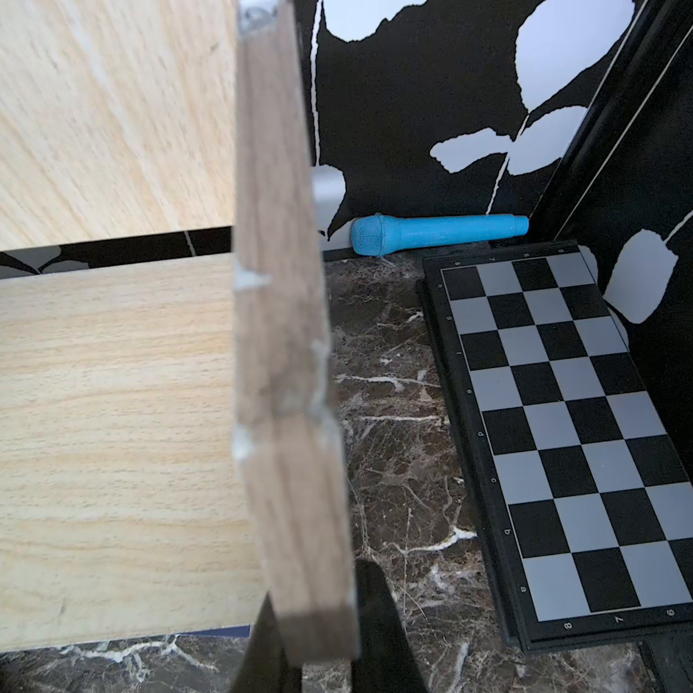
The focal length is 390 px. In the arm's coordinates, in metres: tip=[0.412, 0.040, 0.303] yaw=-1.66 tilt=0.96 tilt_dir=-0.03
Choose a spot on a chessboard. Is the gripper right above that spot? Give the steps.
Chessboard: at (572, 431)
Where the gripper would land: (325, 577)
Offset right in the picture ≈ 0.207 m
Offset up in the picture ≈ 0.115 m
Picture right, in the arm's axes = (cos(yaw), sin(yaw)) = (cos(-1.66), sin(-1.66)) = (-0.089, -0.996)
Picture up, in the arm's axes = (-sin(yaw), cos(yaw)) = (0.996, -0.089)
Move = offset right × picture right + offset up × picture up = 0.207 × (-0.089, -0.996) + 0.115 × (0.996, -0.089) = (0.096, -0.216) m
Goal = tip + move = (0.412, 0.040) + (0.096, -0.216) = (0.508, -0.176) m
Distance to move = √(0.096² + (-0.216)²) = 0.236 m
Lined up (within 0.02 m)? 0.236 ≥ 0.02, so no
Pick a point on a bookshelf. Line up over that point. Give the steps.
Bookshelf: at (60, 431)
Where the gripper would land: (325, 577)
Offset right in the picture ≈ -0.114 m
Offset up in the picture ≈ 0.049 m
Picture right, in the arm's axes = (cos(yaw), sin(yaw)) = (cos(-1.66), sin(-1.66)) = (-0.089, -0.996)
Picture up, in the arm's axes = (-sin(yaw), cos(yaw)) = (0.996, -0.089)
Move = offset right × picture right + offset up × picture up = -0.114 × (-0.089, -0.996) + 0.049 × (0.996, -0.089) = (0.059, 0.109) m
Goal = tip + move = (0.412, 0.040) + (0.059, 0.109) = (0.471, 0.149) m
Distance to move = √(0.059² + 0.109²) = 0.124 m
Lined up before the move (within 0.02 m)? 0.124 ≥ 0.02, so no
